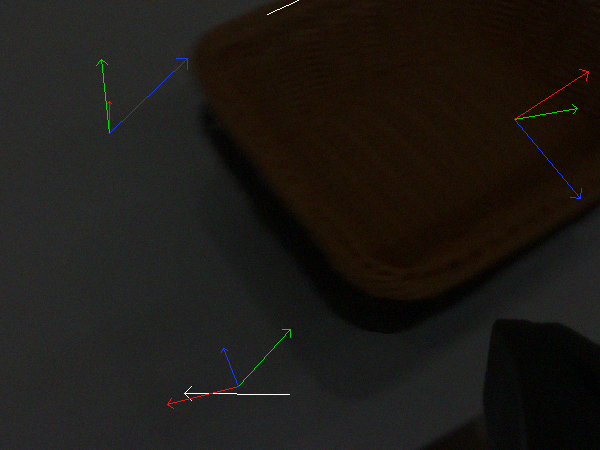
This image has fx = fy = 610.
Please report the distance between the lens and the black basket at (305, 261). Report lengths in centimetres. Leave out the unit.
37.1

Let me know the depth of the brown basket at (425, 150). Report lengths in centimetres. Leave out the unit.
48.3

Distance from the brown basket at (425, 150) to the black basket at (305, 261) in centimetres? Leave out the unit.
16.8

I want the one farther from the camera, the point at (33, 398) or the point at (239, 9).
point at (239, 9)

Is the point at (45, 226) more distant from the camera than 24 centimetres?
Yes

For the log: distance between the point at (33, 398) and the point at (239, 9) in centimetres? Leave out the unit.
39.2

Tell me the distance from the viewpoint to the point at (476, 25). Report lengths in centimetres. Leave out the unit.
52.9

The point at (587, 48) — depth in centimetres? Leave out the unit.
49.3

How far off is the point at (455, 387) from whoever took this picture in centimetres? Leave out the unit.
43.6

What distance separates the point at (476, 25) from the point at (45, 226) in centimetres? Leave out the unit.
38.8

